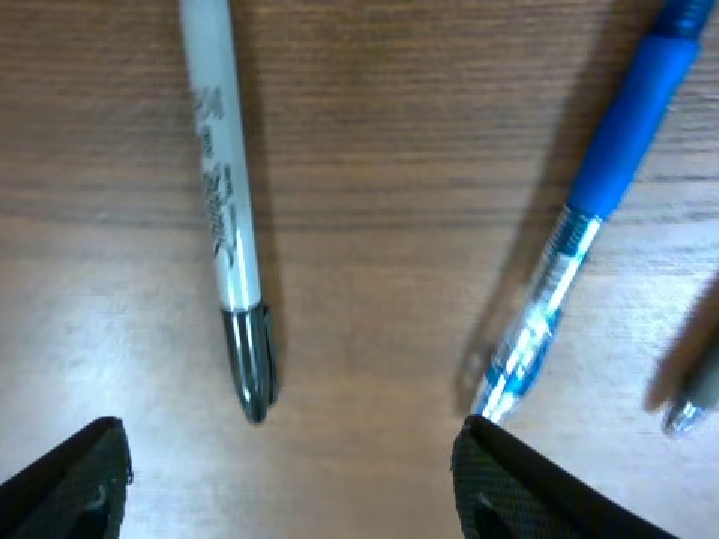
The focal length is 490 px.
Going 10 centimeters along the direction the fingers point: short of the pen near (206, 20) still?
nope
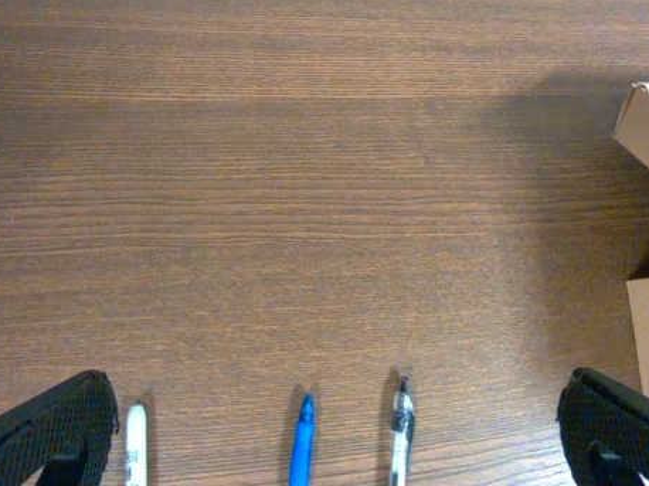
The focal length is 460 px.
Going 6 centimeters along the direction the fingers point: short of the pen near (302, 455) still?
yep
